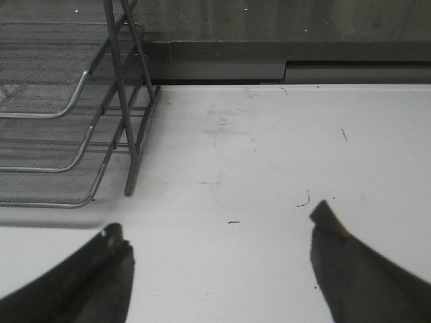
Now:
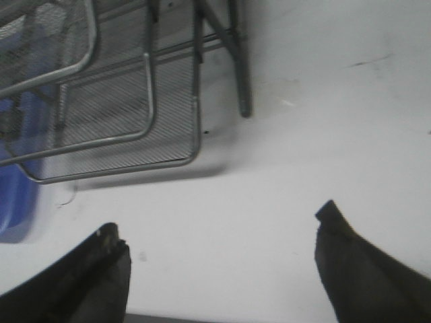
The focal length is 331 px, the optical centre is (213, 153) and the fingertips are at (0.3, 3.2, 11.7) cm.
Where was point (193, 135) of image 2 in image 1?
[91, 189]
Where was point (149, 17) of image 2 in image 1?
[99, 111]
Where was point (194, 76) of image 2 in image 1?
[108, 154]
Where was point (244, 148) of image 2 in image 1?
[118, 214]
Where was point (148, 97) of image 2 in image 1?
[79, 150]
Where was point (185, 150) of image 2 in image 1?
[80, 198]
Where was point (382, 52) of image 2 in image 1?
[216, 180]
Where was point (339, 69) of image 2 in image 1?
[192, 183]
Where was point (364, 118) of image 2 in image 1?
[199, 210]
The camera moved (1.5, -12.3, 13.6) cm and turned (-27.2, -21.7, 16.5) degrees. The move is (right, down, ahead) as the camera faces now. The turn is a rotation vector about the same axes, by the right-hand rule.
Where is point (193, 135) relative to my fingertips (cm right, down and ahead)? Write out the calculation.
Same point in image 1: (91, 189)
Lens distortion: small
With the camera's turn undone = (91, 189) rotated by (27.2, 21.7, -16.5) degrees = (211, 45)
Shift in y = 45 − 135 = -90 px
Pixels from centre = 45 − 153 = -108 px
Depth = (focal length × move down − pixels from centre × move ahead) ÷ shift = (331 × (-12.3) − (-108) × 13.6) ÷ (-90) = (-4071.3 − (-1468.8)) ÷ (-90) = -2602.5 ÷ (-90) = 28.9 cm
Right of the camera = (x − centre x) × depth ÷ focal length = (193 − 213) × 28.9 ÷ 331 = -1.7 cm
Down from the camera = (y − centre y) × depth ÷ focal length = (135 − 153) × 28.9 ÷ 331 = -1.6 cm
From the fingertips = (right, down, depth) − fingertips = (-1.7, -1.6, 28.9) − (0.3, 3.2, 11.7) = (-2.0, -4.8, 17.2) cm
Between the fingers? no
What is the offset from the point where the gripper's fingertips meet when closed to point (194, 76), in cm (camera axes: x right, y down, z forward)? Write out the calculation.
Same point in image 1: (108, 154)
Lens distortion: small
With the camera's turn undone = (108, 154) rotated by (27.2, 21.7, -16.5) degrees = (214, 3)
Shift in y = 3 − 76 = -73 px
Pixels from centre = 3 − 153 = -150 px
Depth = (focal length × move down − pixels from centre × move ahead) ÷ shift = (331 × (-12.3) − (-150) × 13.6) ÷ (-73) = (-4071.3 − (-2040)) ÷ (-73) = -2031.3 ÷ (-73) = 27.8 cm
Right of the camera = (x − centre x) × depth ÷ focal length = (194 − 213) × 27.8 ÷ 331 = -1.6 cm
Down from the camera = (y − centre y) × depth ÷ focal length = (76 − 153) × 27.8 ÷ 331 = -6.5 cm
From the fingertips = (right, down, depth) − fingertips = (-1.6, -6.5, 27.8) − (0.3, 3.2, 11.7) = (-1.9, -9.7, 16.1) cm
Between the fingers? no
